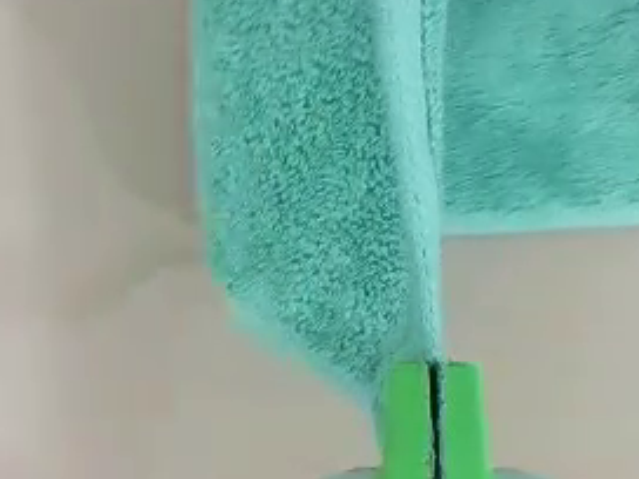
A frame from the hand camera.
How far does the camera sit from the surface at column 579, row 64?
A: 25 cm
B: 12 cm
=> A
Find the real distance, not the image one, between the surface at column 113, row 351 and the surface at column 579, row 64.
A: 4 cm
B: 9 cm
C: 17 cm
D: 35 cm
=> C
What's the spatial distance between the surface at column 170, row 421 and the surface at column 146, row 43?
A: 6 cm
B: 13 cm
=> B
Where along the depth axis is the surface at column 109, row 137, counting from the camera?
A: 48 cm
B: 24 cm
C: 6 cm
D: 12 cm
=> B
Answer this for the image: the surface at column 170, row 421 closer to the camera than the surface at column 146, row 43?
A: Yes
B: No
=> B
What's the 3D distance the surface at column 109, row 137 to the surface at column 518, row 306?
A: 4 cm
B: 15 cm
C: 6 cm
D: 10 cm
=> B
